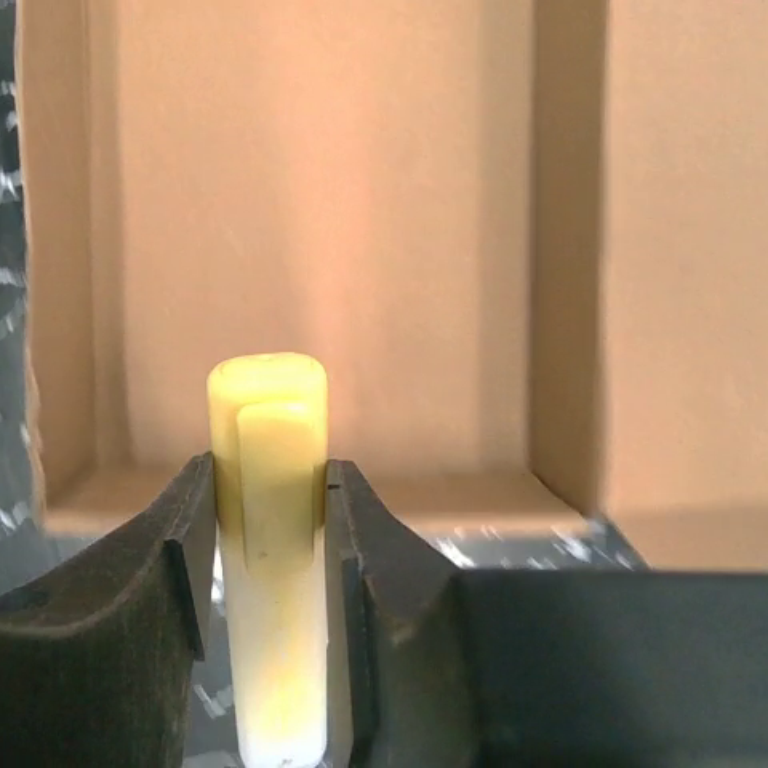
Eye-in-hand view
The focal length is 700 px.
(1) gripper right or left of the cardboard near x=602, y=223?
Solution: left
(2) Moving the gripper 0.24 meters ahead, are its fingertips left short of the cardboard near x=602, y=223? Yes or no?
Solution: No
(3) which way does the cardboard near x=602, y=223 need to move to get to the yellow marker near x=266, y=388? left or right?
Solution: left
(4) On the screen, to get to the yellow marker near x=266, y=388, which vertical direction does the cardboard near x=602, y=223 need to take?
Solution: down
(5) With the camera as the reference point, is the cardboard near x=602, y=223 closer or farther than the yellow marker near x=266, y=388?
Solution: farther
